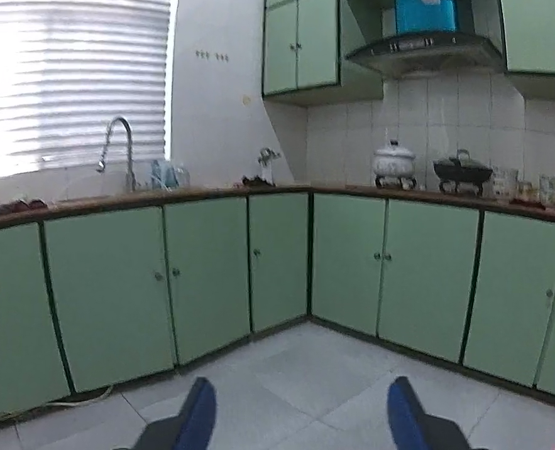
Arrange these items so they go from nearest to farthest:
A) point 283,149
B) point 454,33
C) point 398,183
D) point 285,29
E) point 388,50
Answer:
point 454,33 → point 388,50 → point 398,183 → point 285,29 → point 283,149

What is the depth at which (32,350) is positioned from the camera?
115.1cm

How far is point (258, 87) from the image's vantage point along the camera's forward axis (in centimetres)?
245.2

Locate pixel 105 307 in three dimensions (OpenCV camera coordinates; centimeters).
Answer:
(-65.7, 28.9, 134.5)

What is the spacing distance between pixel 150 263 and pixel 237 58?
1.51 m

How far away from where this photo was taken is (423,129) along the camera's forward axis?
6.974 ft

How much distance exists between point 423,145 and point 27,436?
2.42 meters

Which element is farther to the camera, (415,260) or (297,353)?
(297,353)

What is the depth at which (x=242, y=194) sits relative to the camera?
1.77 m

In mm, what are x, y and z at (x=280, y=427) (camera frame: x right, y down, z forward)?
(2, 695, 1204)

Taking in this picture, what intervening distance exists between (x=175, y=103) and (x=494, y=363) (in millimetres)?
2081

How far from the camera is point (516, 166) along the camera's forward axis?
5.652 ft

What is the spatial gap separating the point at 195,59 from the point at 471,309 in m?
1.98

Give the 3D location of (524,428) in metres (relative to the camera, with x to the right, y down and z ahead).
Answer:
(0.914, 0.716, 1.060)

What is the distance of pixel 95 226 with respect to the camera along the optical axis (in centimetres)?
130.3

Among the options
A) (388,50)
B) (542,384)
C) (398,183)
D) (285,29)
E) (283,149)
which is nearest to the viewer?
(542,384)

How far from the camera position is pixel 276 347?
186.0 centimetres

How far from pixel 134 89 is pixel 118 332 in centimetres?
126.8

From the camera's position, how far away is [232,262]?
69.23 inches

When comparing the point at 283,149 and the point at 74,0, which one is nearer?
the point at 74,0

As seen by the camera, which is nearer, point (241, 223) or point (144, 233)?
point (144, 233)

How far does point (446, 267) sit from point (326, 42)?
139.1cm

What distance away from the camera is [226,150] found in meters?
2.35
